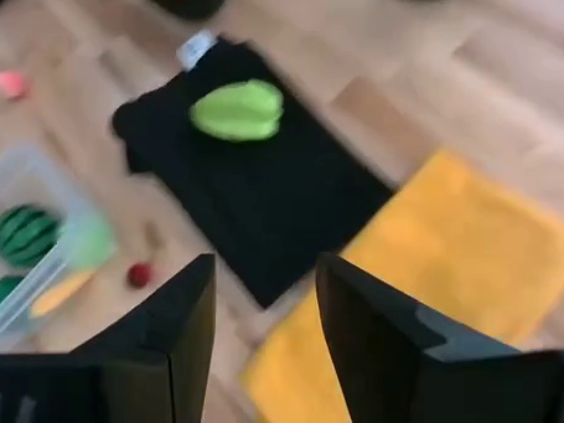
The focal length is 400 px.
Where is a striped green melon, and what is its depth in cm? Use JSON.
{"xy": [25, 226], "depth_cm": 35.7}
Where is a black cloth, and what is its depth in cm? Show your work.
Position in the image: (279, 195)
Edge pixels: (191, 215), (304, 106)
Size in pixels = √((304 − 191)² + (215 − 106)²) = 157 px
Real size ≈ 13.6 cm
Depth = focal length × real size ÷ size in pixels = 400 × 13.6 ÷ 157 = 34.6 cm
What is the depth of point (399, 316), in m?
0.069
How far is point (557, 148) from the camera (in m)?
0.281
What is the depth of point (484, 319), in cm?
26.2
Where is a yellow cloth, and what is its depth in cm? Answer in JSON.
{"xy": [461, 243], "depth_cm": 27.9}
